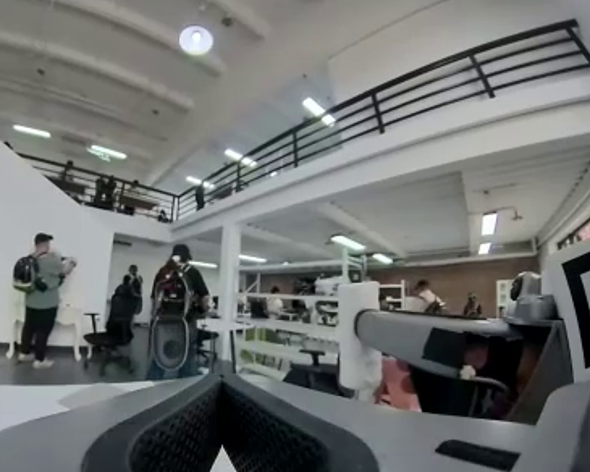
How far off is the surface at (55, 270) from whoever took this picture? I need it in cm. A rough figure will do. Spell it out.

One hundred ninety-seven centimetres

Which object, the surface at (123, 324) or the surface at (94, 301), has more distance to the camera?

The surface at (94, 301)

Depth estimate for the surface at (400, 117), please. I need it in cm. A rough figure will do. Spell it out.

Three hundred eleven centimetres

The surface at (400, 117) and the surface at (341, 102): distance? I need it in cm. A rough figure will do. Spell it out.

Eighty-three centimetres

